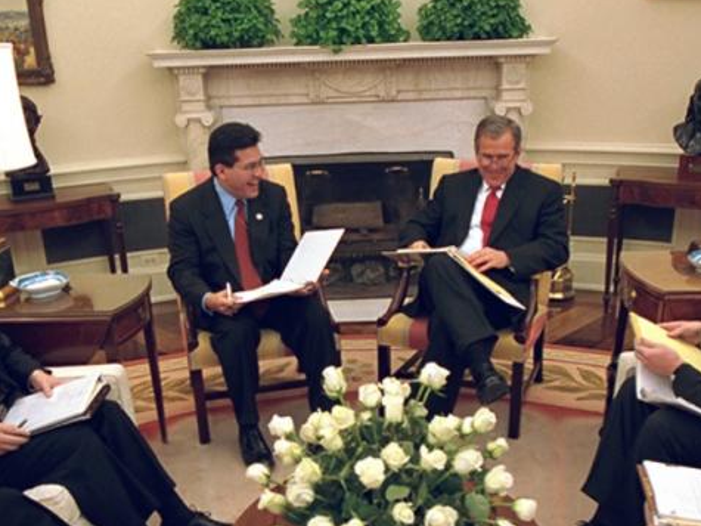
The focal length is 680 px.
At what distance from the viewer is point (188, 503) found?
2.37 meters

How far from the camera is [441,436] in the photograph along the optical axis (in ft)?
4.61

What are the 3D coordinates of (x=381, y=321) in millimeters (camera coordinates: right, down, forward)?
(121, 231, 2706)

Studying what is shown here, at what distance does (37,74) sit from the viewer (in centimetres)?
382

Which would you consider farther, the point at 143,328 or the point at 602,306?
the point at 602,306

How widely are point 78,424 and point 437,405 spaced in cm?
130

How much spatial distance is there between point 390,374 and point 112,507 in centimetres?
143

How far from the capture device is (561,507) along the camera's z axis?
232 centimetres

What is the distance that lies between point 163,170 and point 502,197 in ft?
7.55

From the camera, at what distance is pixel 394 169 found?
13.8ft

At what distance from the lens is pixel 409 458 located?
1.37 m

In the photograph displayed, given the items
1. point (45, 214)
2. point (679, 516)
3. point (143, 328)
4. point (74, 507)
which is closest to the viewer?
point (679, 516)

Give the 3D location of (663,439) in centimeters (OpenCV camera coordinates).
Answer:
(79, 45, 178)

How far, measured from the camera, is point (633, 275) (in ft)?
8.22

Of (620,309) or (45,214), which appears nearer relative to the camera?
(620,309)

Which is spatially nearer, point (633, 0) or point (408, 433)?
point (408, 433)

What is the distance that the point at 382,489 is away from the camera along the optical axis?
1.34 metres

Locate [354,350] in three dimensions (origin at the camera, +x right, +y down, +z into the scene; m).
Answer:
(0.02, 0.46, 3.54)

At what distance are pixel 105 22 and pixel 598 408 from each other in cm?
333

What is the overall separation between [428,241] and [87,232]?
2281 mm

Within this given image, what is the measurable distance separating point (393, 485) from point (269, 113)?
10.3 ft

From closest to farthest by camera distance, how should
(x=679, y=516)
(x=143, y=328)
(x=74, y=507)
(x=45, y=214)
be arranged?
(x=679, y=516)
(x=74, y=507)
(x=143, y=328)
(x=45, y=214)

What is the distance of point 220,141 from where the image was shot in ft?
8.50
